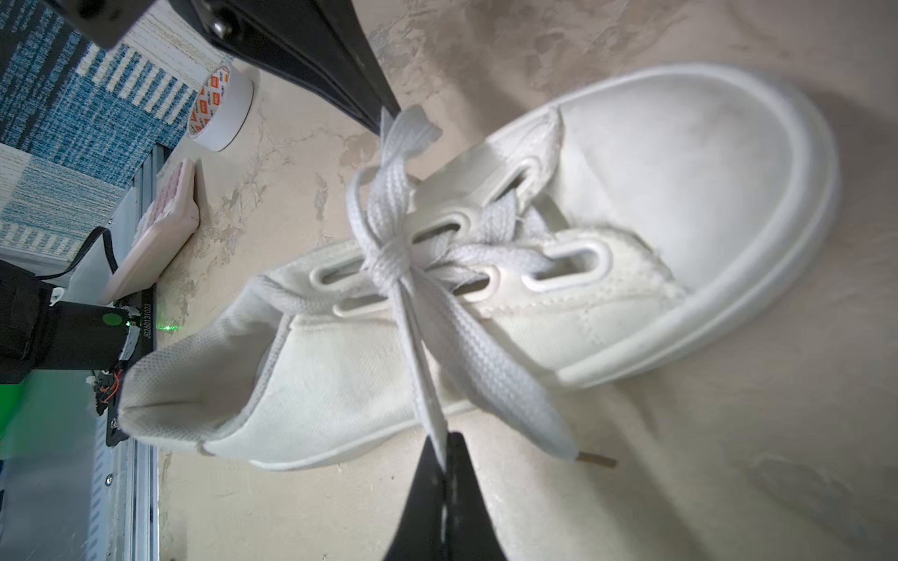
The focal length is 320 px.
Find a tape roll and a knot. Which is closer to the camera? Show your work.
Tape roll: pixel (221, 106), depth ≈ 33.2 cm
Knot: pixel (388, 257), depth ≈ 9.4 cm
Depths: 9.4 < 33.2
Closer to the camera: knot
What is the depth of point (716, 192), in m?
0.074
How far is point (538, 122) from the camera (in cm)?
11.0
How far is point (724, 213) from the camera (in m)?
0.074
